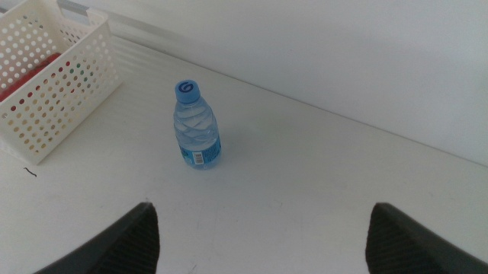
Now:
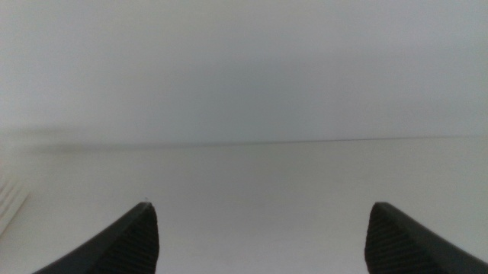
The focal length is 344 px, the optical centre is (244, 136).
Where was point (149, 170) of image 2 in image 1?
[242, 105]
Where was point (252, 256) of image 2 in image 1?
[323, 232]
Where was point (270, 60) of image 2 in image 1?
[424, 48]
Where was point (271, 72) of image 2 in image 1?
[417, 61]
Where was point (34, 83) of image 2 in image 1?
out of view
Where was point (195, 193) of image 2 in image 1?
[282, 148]
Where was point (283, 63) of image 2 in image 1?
[437, 57]
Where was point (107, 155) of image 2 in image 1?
[204, 74]
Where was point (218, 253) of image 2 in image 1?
[291, 216]
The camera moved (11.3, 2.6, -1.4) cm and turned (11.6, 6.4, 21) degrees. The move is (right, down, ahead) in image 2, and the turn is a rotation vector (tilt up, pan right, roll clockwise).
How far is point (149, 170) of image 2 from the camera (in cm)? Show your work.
Match in image 1: (242, 105)
Lens distortion: small
Without the rotation = (242, 105) rotated by (-11.6, -6.4, -21) degrees = (206, 183)
Parallax in x = 206 − 149 = 57 px
Pixels from centre = 206 − 244 = -38 px
Depth = (focal length × move right − pixels from centre × move ahead) / parallax = (344 × 11.3 − (-38) × (-1.4)) / 57 = (3887.2 − 53.2) / 57 = 3834 / 57 = 67.3 cm
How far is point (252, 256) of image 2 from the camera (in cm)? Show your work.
Match in image 1: (323, 232)
Lens distortion: small
Without the rotation = (323, 232) rotated by (-11.6, -6.4, -21) degrees = (331, 277)
Parallax in x = 331 − 252 = 79 px
Pixels from centre = 331 − 244 = 87 px
Depth = (focal length × move right − pixels from centre × move ahead) / parallax = (344 × 11.3 − 87 × (-1.4)) / 79 = (3887.2 − (-121.8)) / 79 = 4009 / 79 = 50.7 cm
